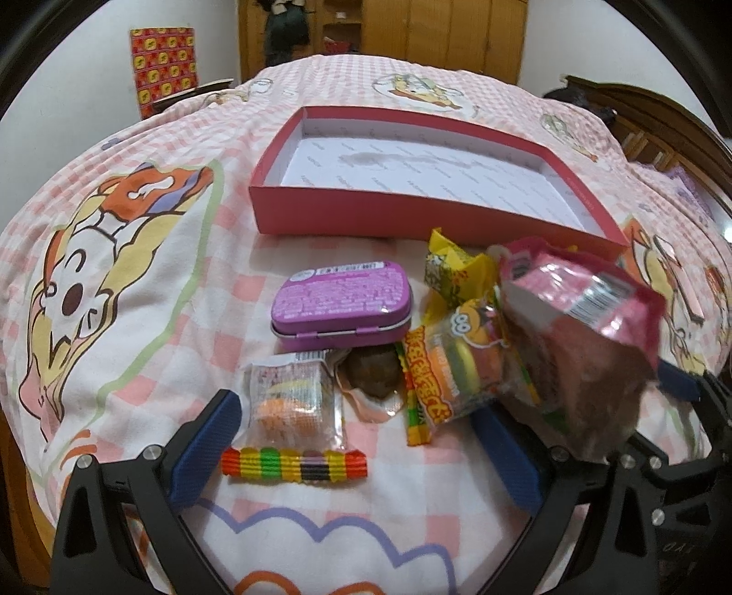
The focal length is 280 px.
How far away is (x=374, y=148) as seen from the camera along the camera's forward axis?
0.742 ft

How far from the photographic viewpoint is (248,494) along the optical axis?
3.02 inches

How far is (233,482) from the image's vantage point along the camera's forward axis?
8.0cm

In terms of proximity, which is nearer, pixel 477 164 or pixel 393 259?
pixel 393 259

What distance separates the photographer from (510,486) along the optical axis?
0.214 feet

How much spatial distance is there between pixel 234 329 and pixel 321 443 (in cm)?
6.7

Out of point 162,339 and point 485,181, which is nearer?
point 162,339

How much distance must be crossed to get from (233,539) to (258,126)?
0.352 meters

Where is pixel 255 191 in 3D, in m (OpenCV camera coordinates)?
(-0.050, -0.063, 0.128)

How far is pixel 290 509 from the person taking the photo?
7.4cm

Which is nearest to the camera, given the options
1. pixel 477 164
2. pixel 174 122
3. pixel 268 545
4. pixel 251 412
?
pixel 268 545

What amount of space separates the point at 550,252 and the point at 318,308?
0.089 m

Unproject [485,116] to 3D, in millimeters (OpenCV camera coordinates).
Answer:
(297, -445, 468)

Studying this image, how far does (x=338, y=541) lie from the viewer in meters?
0.066

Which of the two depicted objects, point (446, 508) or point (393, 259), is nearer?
point (446, 508)

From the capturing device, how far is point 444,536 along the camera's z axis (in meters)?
0.067

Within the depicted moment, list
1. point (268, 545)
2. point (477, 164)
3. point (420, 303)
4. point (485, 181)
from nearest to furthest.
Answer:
1. point (268, 545)
2. point (420, 303)
3. point (485, 181)
4. point (477, 164)

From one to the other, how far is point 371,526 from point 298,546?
0.079ft

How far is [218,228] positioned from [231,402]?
0.101 m

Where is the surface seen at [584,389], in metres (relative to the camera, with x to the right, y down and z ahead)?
(0.065, 0.021, 0.056)

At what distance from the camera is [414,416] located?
0.098 m

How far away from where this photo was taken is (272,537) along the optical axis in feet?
0.213
